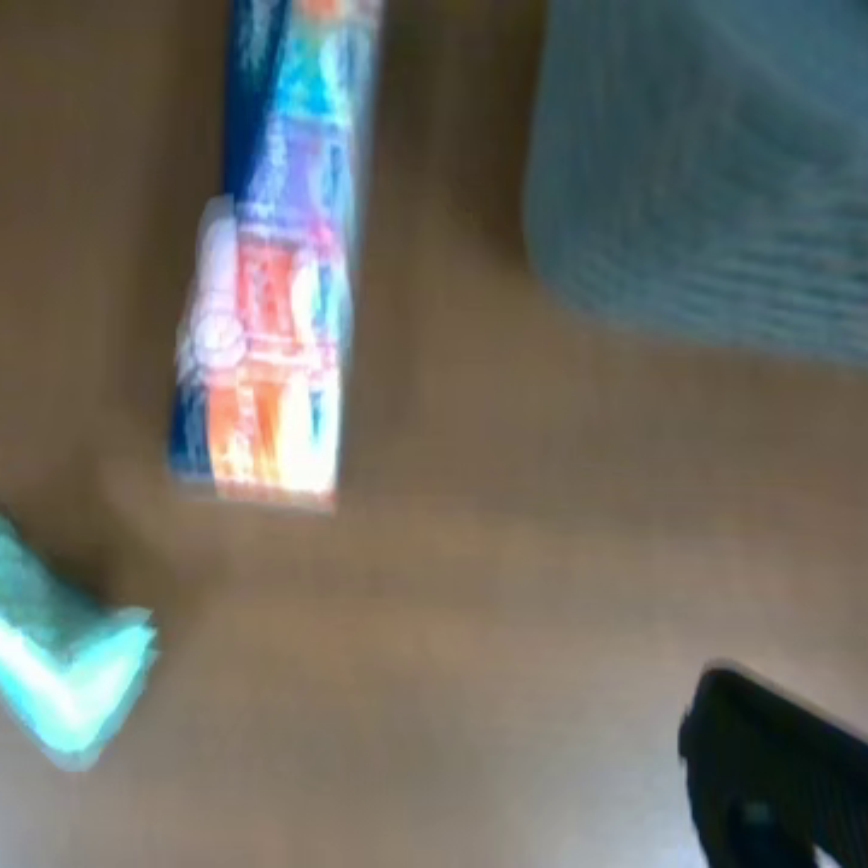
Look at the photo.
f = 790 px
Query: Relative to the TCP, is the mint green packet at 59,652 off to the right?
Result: No.
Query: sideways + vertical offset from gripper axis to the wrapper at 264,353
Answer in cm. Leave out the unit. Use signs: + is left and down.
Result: 2.9, 4.5
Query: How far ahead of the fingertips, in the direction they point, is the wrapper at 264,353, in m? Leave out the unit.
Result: 0.250
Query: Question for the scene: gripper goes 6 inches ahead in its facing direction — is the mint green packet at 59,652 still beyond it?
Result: Yes.
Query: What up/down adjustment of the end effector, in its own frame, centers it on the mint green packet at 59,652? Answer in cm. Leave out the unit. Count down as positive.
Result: 16.1
